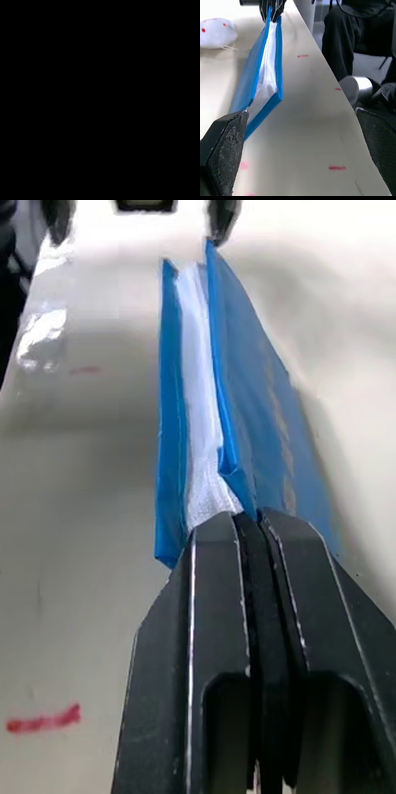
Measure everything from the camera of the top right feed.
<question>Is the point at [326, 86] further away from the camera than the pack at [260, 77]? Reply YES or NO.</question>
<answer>YES.</answer>
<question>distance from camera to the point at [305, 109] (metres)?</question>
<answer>Depth: 0.202 metres.</answer>
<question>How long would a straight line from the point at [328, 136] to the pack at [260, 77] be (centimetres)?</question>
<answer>Close to 9.8 centimetres.</answer>
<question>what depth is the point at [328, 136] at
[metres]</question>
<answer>0.178 metres or so.</answer>
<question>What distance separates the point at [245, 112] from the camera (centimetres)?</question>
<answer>The point at [245, 112] sits about 9.5 centimetres away.</answer>
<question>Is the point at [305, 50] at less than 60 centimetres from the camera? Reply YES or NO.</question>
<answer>YES.</answer>
